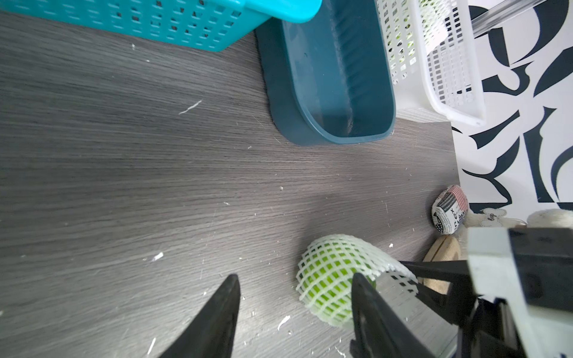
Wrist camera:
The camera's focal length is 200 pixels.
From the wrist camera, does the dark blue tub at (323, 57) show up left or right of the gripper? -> right
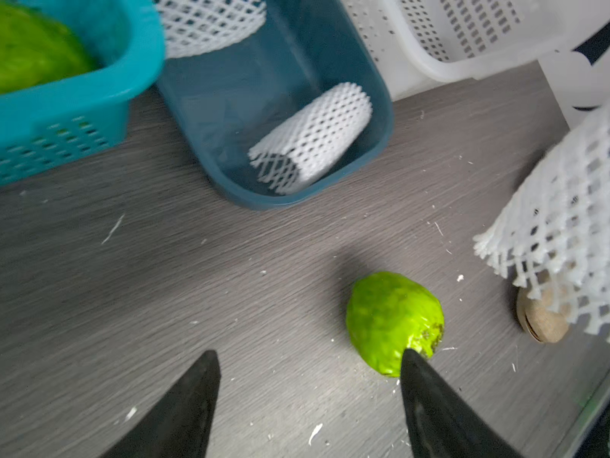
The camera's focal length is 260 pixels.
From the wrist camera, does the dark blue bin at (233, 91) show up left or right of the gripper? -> left
